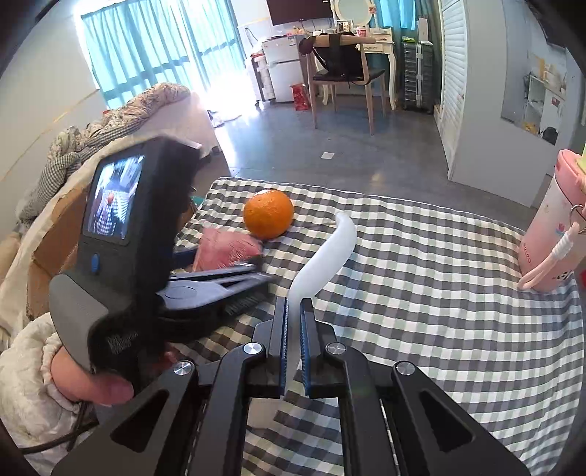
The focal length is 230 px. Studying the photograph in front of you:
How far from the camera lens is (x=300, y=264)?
22.2 cm

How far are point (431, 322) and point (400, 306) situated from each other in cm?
3.2

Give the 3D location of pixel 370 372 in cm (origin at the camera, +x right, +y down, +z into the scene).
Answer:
(2.5, 4.0, 6.1)

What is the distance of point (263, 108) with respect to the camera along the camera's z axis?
2.246m

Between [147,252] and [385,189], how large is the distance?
1124mm

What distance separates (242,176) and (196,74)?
2.790 m

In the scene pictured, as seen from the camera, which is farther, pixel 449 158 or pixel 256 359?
pixel 449 158

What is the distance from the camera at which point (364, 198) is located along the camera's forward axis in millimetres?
254

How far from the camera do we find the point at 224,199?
0.307 meters

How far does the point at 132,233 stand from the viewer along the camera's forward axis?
7.6cm

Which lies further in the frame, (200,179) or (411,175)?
(200,179)

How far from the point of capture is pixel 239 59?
7.384 ft

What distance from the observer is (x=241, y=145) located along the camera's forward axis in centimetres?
167.0

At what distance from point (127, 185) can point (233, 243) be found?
142mm

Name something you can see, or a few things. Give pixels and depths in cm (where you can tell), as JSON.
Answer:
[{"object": "orange", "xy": [269, 214], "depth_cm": 22.8}, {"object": "chair", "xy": [344, 73], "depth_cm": 107.7}, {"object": "pink bottle", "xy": [553, 223]}, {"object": "bent white tube", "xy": [330, 253], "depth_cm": 14.3}, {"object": "wallet", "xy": [223, 249], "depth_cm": 21.8}, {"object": "bed", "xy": [121, 121], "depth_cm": 88.1}]

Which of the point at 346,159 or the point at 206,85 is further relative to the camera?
the point at 206,85

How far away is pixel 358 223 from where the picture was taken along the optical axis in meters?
0.238

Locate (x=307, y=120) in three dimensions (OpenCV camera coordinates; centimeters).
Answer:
(12.8, -108.3, 174.0)
